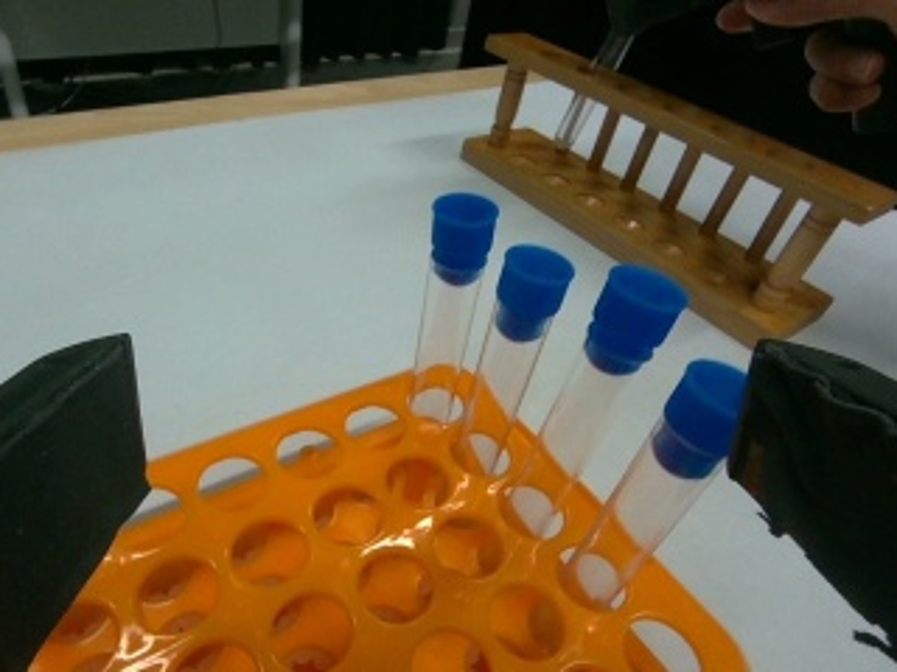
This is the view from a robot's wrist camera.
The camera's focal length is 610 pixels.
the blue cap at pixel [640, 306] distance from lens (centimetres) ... 11.9
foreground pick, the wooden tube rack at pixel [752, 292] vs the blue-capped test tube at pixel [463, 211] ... blue-capped test tube
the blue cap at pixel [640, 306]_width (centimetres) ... 1.4
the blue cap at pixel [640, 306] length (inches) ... 0.9
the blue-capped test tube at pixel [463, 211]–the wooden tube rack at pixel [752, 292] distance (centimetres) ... 25.5
